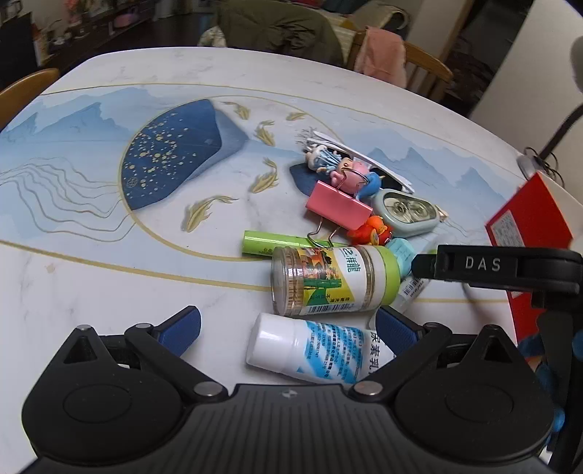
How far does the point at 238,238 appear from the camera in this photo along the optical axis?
8.28 inches

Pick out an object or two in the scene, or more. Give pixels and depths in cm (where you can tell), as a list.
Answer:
- tabletop (109,284): 16.7 cm
- pink binder clip (338,207): 21.7 cm
- green cap (390,276): 16.6 cm
- green cylinder (270,245)

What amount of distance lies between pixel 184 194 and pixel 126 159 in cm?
8.5

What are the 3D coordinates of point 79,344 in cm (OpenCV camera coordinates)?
(-7.5, 3.6, 7.1)

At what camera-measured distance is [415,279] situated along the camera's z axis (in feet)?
0.654

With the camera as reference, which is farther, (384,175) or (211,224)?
(384,175)

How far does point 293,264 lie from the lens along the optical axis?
157 millimetres

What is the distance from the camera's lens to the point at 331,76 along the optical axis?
0.428 m

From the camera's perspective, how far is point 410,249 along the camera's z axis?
214 mm

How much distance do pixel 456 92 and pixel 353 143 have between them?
3369 mm

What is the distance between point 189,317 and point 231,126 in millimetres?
232

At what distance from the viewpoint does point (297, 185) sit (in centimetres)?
25.4

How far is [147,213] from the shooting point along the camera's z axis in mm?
206

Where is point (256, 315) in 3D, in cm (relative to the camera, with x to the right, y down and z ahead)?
(-2.2, 4.9, 18.1)

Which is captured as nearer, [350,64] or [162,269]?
[162,269]

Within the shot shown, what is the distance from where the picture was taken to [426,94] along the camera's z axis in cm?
95.1

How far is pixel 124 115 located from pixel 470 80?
3715 millimetres

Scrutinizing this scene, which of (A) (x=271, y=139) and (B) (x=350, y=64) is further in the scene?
(B) (x=350, y=64)
